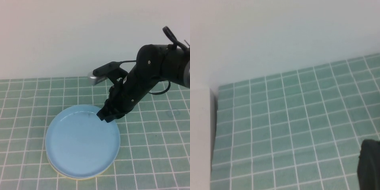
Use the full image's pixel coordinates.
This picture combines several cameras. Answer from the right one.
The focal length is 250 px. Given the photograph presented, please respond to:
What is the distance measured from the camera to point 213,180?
549 mm

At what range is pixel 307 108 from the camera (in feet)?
2.079

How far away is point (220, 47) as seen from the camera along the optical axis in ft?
2.080

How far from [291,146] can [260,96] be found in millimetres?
191

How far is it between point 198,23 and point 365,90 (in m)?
0.440

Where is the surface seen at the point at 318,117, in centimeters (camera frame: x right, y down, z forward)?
(8.4, 5.5, 60.9)

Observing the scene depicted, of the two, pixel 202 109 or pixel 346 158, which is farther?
pixel 202 109

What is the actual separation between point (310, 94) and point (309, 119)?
0.275 ft

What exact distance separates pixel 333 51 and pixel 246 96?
0.902 feet

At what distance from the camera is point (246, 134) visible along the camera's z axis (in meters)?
0.617

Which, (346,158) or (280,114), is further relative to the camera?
(280,114)

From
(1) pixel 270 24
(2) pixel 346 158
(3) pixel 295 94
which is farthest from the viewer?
(3) pixel 295 94

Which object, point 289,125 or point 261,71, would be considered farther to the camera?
point 261,71

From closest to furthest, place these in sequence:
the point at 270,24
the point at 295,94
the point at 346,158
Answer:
the point at 346,158 → the point at 270,24 → the point at 295,94

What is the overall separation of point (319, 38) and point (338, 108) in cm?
18.9

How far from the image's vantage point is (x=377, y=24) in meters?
0.631

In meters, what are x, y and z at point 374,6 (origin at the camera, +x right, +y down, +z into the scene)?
(0.213, -0.210, 0.590)

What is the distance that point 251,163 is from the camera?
0.558m

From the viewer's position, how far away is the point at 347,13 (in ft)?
1.960

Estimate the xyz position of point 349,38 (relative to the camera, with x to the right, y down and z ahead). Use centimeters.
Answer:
(17.2, -15.0, 65.8)

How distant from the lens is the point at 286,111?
2.102ft

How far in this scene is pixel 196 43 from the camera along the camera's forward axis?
618 millimetres

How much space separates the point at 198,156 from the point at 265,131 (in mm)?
170
